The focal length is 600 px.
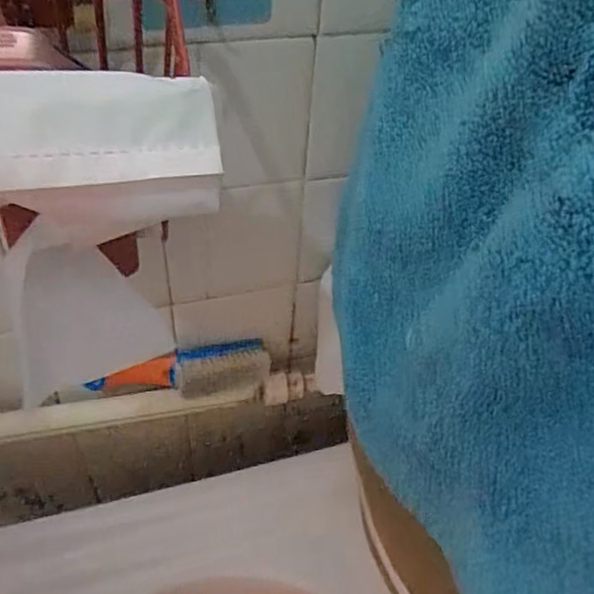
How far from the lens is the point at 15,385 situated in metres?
0.504

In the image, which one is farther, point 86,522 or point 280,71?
point 86,522

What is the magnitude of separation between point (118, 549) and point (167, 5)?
0.463 meters

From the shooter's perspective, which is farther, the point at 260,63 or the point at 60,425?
the point at 60,425

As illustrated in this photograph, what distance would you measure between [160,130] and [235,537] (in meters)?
0.461

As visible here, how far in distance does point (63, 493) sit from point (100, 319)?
18.45 inches

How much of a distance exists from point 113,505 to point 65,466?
9.4cm

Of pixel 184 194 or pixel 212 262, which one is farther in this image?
pixel 212 262

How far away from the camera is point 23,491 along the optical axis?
625 millimetres

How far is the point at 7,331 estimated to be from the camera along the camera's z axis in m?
0.462

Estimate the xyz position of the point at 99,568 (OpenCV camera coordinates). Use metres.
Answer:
(-0.178, 0.244, 0.541)

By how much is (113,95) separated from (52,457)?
1.718 ft

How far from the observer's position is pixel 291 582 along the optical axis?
54.3 centimetres

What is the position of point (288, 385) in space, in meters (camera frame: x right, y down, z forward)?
(-0.008, 0.083, 0.561)

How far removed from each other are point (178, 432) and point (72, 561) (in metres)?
0.148

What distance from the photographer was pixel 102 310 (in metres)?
0.250

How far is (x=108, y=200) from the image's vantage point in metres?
0.190

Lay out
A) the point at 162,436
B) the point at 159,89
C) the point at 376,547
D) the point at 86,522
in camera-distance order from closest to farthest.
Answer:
the point at 159,89, the point at 376,547, the point at 86,522, the point at 162,436

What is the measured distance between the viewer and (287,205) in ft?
1.514

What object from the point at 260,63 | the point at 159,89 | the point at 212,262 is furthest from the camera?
the point at 212,262

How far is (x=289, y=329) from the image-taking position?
1.897ft

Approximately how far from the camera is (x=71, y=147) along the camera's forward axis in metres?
0.179

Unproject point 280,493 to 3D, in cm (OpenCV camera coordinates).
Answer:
(-1.6, 18.6, 57.1)
